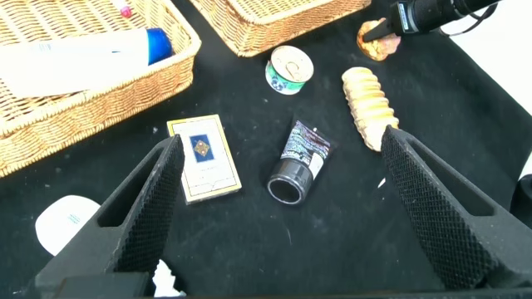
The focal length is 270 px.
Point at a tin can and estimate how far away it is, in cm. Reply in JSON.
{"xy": [288, 66], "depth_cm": 37.6}
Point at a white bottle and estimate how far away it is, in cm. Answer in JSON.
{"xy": [71, 65], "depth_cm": 27.2}
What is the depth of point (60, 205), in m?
0.227
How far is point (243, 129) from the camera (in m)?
0.347
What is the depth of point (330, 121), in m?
0.403
